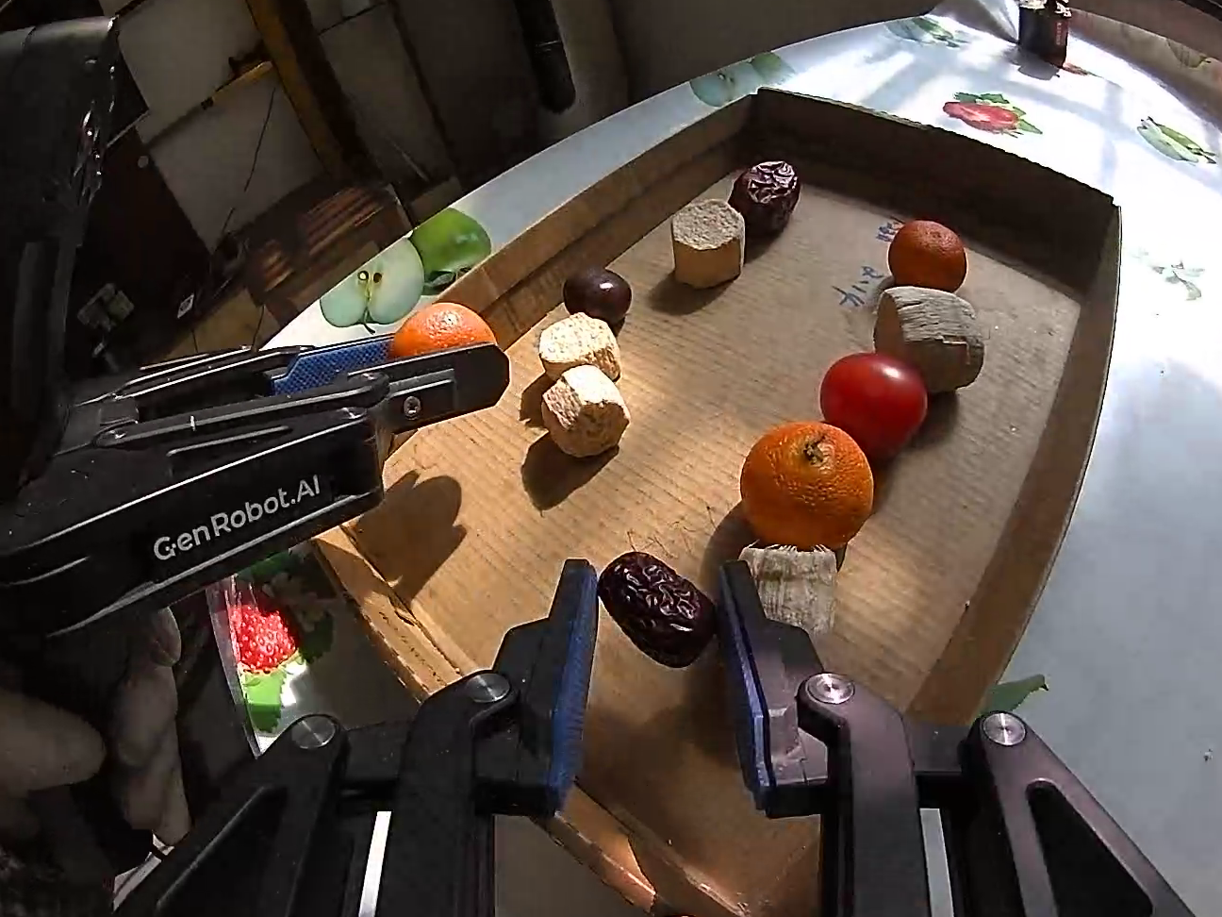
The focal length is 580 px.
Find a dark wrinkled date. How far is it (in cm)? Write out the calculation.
Position in the image: (660, 610)
Edges: (631, 640), (679, 575)
Size in pixels = √((679 - 631)² + (640 - 575)²) = 81 px
Actual size ≈ 1.6 cm
Distance = focal length · actual size / size in pixels = 580 · 1.6 / 81 = 11.5 cm
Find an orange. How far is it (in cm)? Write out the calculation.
Position in the image: (807, 479)
Edges: (740, 485), (873, 485)
Size in pixels = 873 - 740 = 133 px
Actual size ≈ 3.3 cm
Distance = focal length · actual size / size in pixels = 580 · 3.3 / 133 = 14.4 cm
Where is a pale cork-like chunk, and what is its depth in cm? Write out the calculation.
Position in the image: (707, 232)
Edges: (673, 245), (744, 239)
Size in pixels = √((744 - 673)² + (245 - 239)²) = 71 px
Actual size ≈ 2.7 cm
Distance = focal length · actual size / size in pixels = 580 · 2.7 / 71 = 22.1 cm
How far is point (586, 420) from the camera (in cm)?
16.7
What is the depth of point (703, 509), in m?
0.163
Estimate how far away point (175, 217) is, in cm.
121.7
